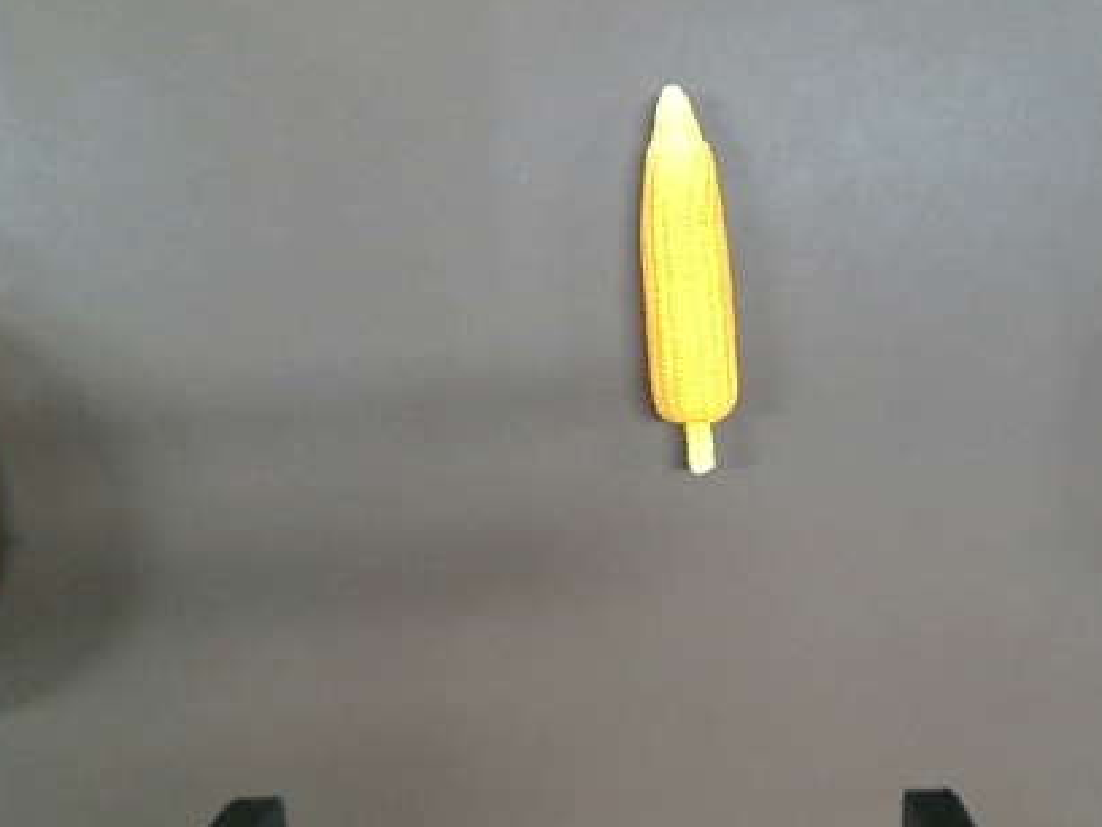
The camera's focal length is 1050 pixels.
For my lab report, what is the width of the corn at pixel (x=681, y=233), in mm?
48 millimetres
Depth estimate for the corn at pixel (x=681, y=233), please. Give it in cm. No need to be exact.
55 centimetres
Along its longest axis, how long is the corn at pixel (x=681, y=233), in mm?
207 millimetres
